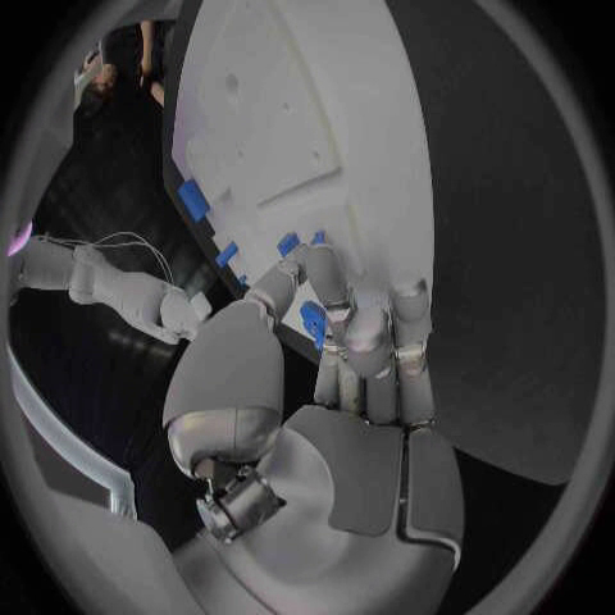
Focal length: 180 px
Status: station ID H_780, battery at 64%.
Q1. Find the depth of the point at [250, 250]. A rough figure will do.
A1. about 24 centimetres

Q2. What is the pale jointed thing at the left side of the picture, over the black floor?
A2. A robot hand or arm

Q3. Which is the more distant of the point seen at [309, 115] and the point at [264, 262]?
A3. the point at [264, 262]

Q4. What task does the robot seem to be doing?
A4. Picking up or handling small blue pieces

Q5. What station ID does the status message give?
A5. The station ID is H_780.

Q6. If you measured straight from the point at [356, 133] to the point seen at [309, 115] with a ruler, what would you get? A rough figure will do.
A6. about 3 centimetres

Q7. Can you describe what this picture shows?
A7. A grey robot hand reaches toward small blue pieces on a pale surface, with another pale robotic part to the left and a person partly visible at the top left.

